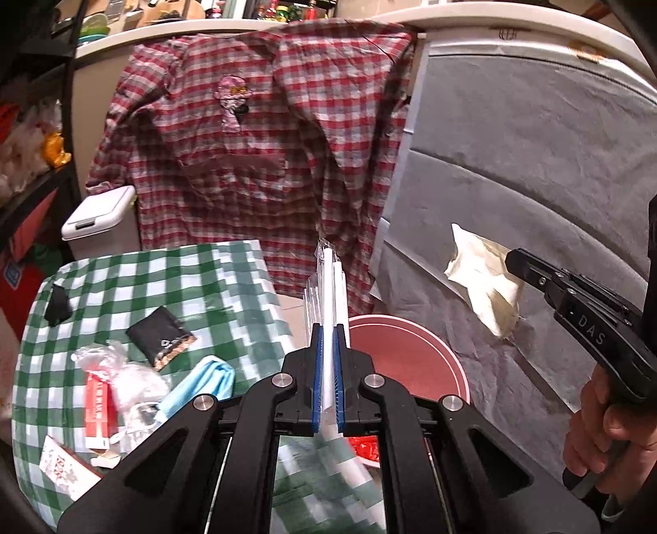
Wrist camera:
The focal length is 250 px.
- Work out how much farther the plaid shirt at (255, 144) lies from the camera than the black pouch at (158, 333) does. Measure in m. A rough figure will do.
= 0.28
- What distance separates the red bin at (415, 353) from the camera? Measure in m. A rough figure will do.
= 0.41
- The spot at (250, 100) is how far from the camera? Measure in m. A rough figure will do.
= 0.48
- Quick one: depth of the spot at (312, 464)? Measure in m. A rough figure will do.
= 0.19
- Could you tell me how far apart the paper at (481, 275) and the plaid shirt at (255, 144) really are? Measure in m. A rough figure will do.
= 0.57
